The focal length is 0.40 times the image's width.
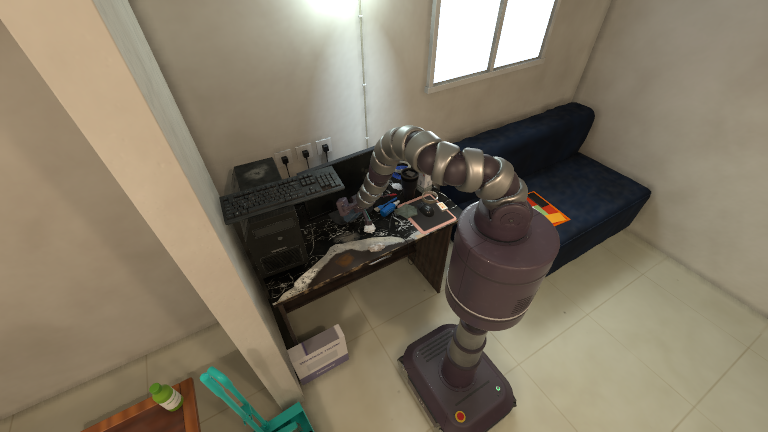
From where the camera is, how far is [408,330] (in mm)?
2055

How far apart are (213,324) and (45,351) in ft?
2.489

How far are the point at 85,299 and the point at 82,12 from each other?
5.253 feet

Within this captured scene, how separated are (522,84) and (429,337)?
179.8 cm

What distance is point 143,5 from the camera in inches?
41.76

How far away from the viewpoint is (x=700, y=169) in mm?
2110

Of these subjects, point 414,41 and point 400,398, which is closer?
point 414,41

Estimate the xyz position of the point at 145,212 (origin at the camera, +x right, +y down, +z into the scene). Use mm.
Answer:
(-541, -8, 735)

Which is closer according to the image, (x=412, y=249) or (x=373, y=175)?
(x=373, y=175)

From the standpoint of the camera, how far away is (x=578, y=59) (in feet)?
7.882

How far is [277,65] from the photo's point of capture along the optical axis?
1375 millimetres

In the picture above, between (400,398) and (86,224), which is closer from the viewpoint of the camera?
(86,224)

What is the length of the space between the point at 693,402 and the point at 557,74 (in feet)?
7.136

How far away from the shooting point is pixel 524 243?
91.7cm

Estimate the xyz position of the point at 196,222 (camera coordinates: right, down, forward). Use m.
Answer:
(-0.471, 0.016, 0.814)

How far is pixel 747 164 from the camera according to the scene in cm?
191.1

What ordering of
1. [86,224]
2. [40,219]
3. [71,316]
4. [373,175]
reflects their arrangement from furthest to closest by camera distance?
[71,316] → [86,224] → [40,219] → [373,175]

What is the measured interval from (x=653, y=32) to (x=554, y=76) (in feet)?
1.908

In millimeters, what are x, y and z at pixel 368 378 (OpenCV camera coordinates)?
(-88, 927, 1847)

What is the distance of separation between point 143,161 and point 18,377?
1880 millimetres

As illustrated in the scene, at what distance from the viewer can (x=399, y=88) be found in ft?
5.759

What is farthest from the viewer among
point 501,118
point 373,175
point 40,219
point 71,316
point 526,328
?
point 501,118

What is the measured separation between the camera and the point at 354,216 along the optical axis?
1567mm
